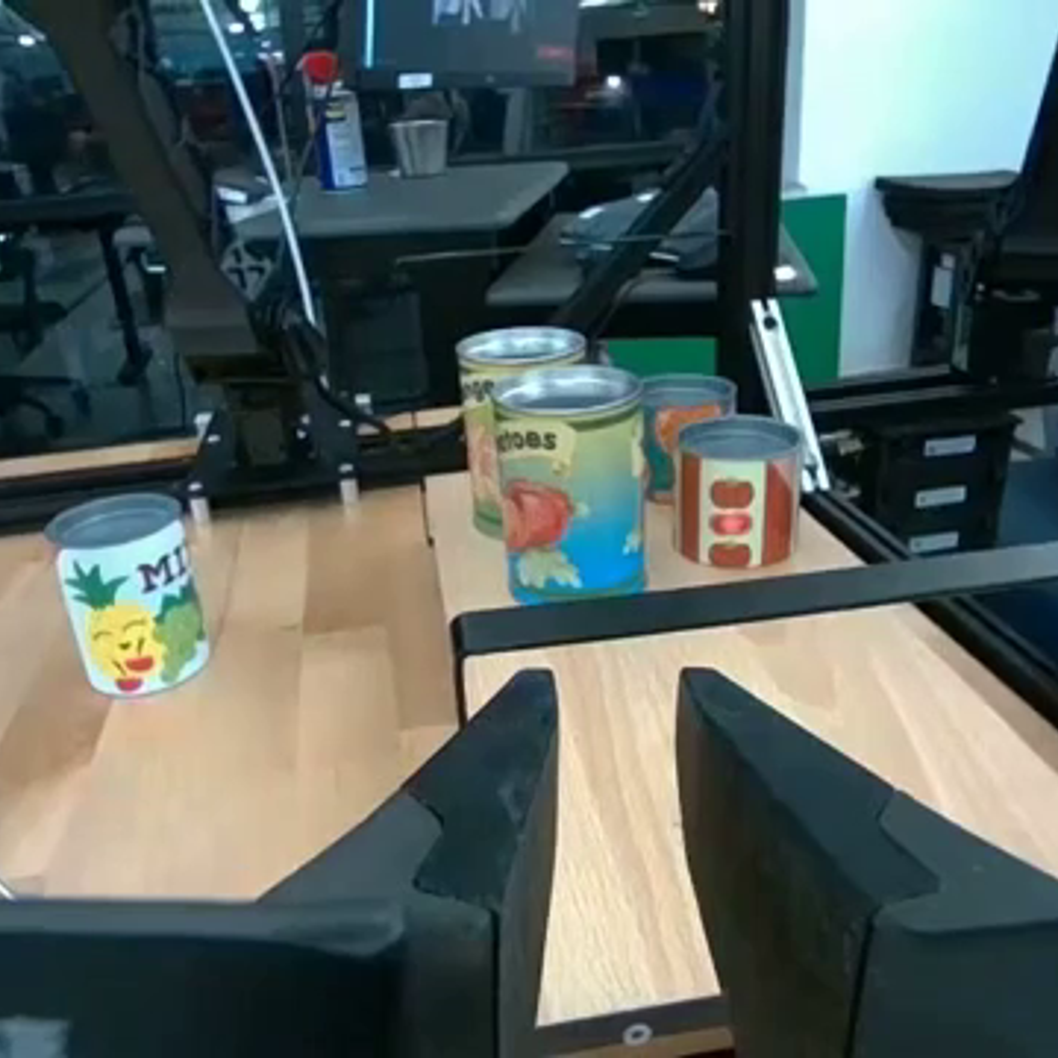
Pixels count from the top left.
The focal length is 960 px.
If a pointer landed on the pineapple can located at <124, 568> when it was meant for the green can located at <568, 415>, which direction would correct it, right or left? Right
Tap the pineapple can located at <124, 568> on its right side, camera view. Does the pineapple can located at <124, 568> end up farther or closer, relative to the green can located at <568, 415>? Farther
